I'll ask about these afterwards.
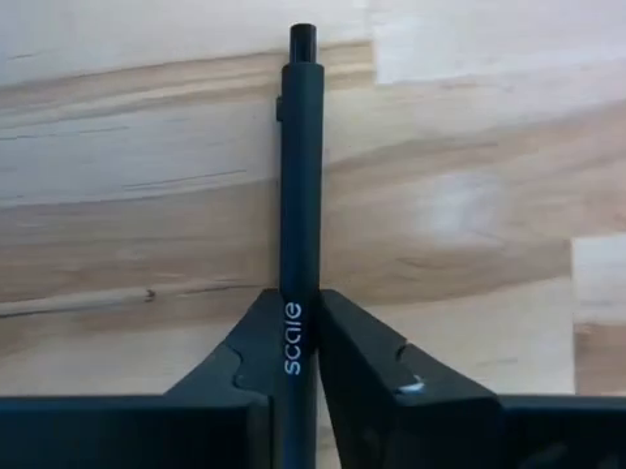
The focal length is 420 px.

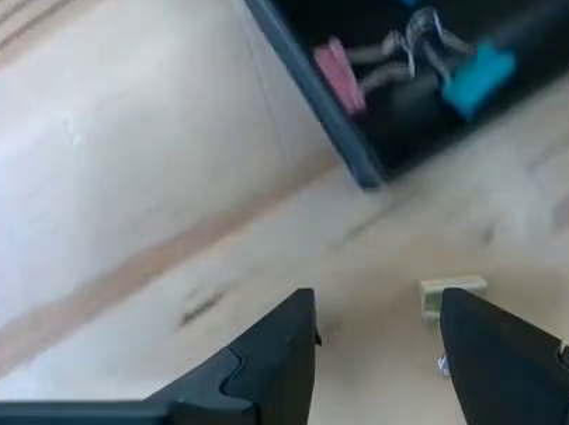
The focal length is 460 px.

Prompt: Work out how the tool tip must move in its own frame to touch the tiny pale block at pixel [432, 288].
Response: right 11 millimetres, then up 4 millimetres, then forward 5 millimetres

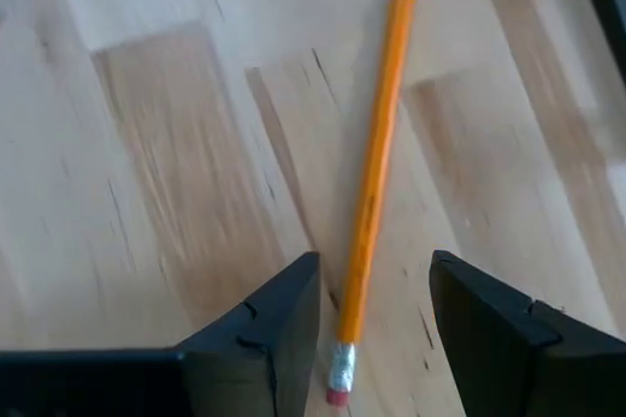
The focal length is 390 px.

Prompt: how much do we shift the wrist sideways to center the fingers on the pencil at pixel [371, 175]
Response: left 2 millimetres

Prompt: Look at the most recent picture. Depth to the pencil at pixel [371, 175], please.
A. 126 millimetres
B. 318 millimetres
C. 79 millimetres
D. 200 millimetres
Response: A

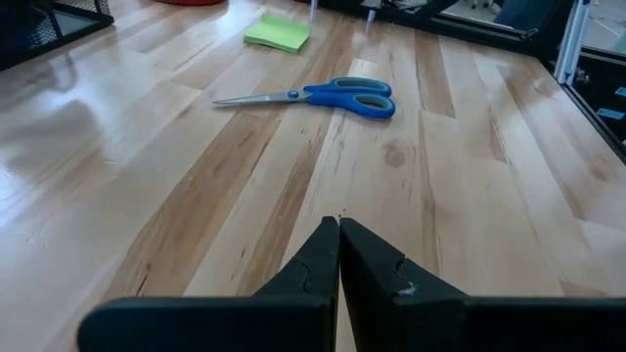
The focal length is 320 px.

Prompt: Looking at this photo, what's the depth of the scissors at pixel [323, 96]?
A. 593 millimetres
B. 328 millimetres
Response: B

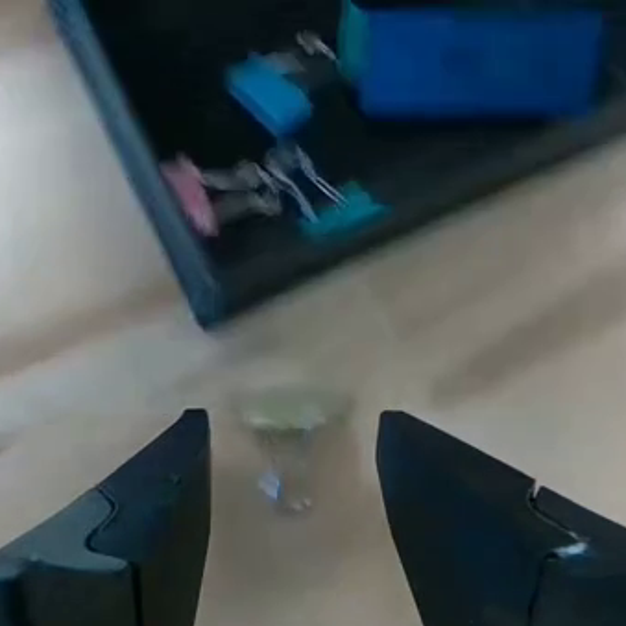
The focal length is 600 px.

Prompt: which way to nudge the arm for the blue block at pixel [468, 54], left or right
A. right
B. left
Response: A

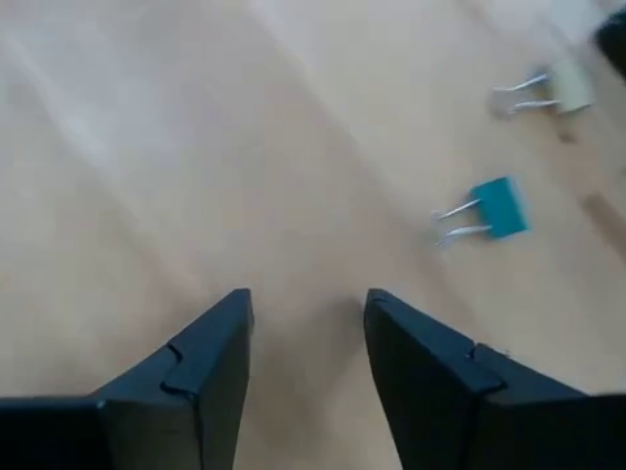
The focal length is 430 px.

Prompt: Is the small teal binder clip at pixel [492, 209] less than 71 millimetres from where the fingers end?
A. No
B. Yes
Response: B

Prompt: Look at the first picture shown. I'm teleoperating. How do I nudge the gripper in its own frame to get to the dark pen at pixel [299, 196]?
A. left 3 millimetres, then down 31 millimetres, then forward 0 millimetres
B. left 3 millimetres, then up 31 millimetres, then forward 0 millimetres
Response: B

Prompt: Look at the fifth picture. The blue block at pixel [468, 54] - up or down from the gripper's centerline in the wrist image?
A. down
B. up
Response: B

